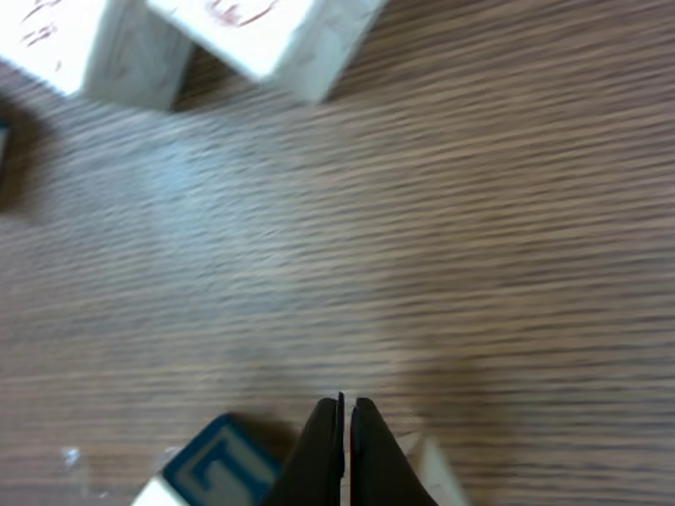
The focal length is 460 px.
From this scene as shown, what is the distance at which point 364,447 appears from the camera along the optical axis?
0.227 feet

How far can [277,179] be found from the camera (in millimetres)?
115

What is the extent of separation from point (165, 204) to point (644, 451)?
0.13 metres

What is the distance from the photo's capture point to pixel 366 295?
113mm

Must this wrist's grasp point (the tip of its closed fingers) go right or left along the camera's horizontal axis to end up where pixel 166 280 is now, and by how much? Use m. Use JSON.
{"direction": "left", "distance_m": 0.050}

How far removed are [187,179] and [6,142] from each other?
0.07 meters

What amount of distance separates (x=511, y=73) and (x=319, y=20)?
42 mm

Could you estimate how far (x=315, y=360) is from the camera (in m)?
0.12

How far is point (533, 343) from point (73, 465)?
0.15 meters

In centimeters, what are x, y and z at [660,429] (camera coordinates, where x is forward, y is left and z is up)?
(9.8, -7.1, -3.9)

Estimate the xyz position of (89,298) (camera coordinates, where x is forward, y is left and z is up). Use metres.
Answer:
(0.140, 0.076, -0.014)

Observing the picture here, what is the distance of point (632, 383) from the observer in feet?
0.32

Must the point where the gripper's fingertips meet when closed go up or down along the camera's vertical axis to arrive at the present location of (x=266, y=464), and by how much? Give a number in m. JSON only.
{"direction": "down", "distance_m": 0.024}

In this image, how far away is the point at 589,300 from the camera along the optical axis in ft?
0.32

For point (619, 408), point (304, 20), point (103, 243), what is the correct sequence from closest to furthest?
1. point (304, 20)
2. point (619, 408)
3. point (103, 243)

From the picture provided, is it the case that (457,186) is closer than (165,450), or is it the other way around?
(457,186)

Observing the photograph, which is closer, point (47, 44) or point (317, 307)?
point (47, 44)

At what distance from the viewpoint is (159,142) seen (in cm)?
12.3

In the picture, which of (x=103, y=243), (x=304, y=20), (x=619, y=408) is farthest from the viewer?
(x=103, y=243)

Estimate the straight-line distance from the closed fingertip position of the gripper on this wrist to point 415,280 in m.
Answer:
0.04

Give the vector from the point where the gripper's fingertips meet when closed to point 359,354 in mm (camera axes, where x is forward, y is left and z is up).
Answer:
(22, -4, 9)

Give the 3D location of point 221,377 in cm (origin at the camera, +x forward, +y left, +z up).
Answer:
(13.0, 3.3, -3.5)

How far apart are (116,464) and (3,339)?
57 millimetres

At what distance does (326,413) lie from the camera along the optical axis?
0.08 metres

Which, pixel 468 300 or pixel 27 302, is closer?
pixel 468 300

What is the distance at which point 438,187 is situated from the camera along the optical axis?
0.340 feet
